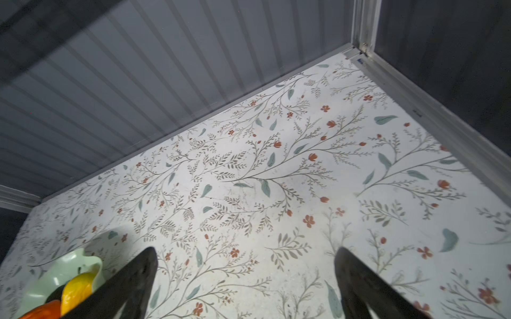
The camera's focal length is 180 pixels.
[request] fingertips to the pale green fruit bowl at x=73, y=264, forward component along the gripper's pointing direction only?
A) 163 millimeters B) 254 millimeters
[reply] A
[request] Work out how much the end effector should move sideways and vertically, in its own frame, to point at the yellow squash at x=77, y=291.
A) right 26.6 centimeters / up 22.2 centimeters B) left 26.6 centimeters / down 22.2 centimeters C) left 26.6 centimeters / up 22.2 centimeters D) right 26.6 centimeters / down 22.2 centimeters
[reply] B
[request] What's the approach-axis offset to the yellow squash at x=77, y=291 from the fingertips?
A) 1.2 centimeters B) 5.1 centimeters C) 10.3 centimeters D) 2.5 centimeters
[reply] C
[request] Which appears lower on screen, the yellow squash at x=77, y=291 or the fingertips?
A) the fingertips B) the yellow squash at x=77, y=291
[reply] B
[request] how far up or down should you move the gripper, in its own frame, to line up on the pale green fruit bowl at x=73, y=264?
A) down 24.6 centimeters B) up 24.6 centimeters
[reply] A
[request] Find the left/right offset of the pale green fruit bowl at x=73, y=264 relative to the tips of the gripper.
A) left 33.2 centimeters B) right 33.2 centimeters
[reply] A
